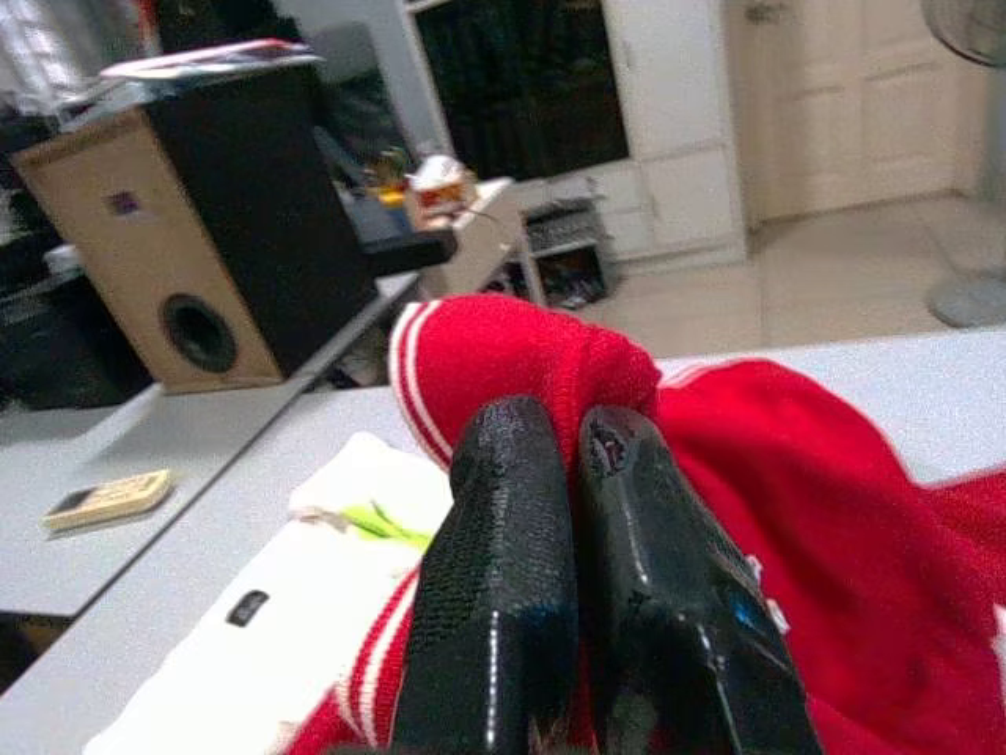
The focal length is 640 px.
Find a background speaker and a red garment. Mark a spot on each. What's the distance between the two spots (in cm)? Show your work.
Background speaker: at (200, 211), depth ~ 68.8 cm
Red garment: at (885, 573), depth ~ 17.0 cm
Offset in the image plane ~ 49.7 cm
Depth offset = 68.8 - 17.0 = 51.8 cm
Total distance = sqrt(offset in the image plane**2 + depth offset**2) = sqrt(49.7**2 + 51.8**2) = 71.8 cm
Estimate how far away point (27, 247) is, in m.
0.921
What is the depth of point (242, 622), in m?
0.429
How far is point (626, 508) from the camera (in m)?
0.066
